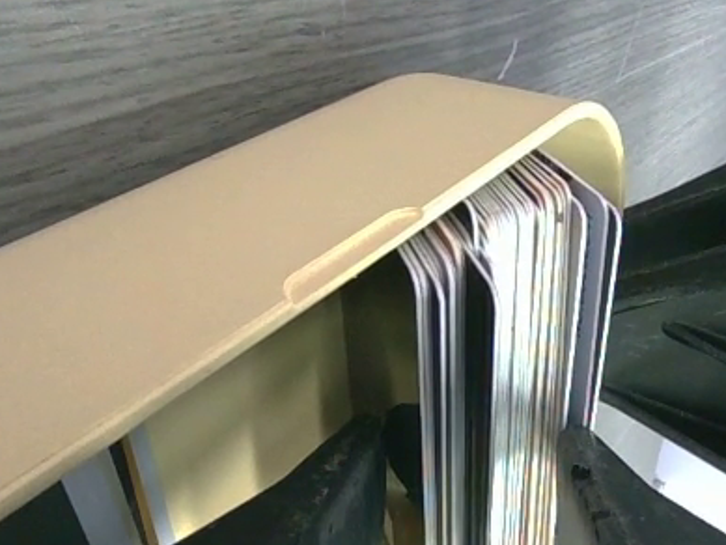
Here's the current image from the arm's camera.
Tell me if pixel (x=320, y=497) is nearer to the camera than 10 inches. yep
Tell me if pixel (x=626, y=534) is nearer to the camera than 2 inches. nope
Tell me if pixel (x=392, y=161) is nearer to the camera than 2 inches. nope
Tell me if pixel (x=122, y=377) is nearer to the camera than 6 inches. yep
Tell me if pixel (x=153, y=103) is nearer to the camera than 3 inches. nope
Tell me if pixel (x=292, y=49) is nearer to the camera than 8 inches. yep
